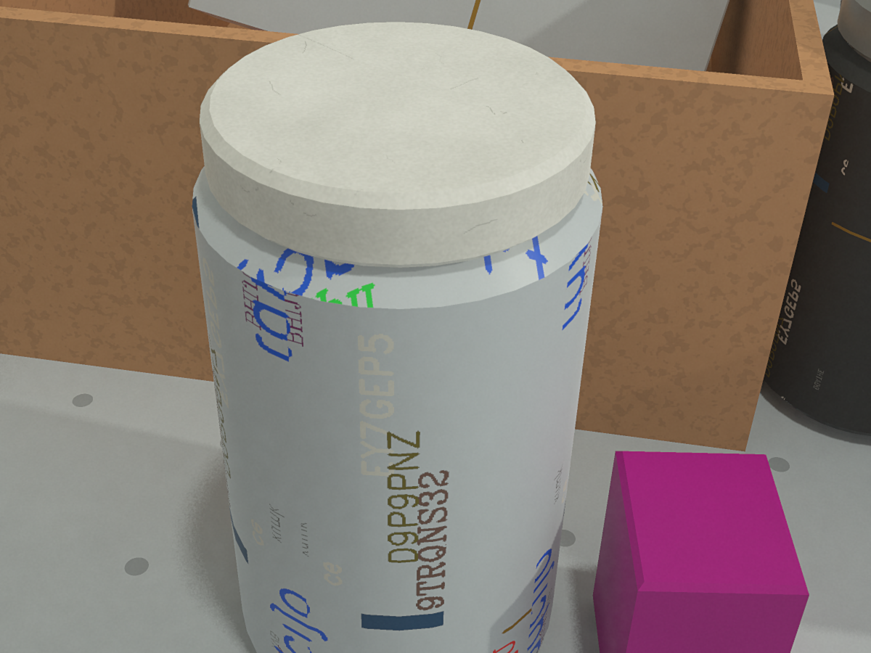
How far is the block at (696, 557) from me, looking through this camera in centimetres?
25.0 centimetres.
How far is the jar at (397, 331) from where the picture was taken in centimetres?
20.3 centimetres.
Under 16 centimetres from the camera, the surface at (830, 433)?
No.
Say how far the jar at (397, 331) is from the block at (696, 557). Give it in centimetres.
9.3 centimetres.
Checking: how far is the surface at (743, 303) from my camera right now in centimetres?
32.6 centimetres.
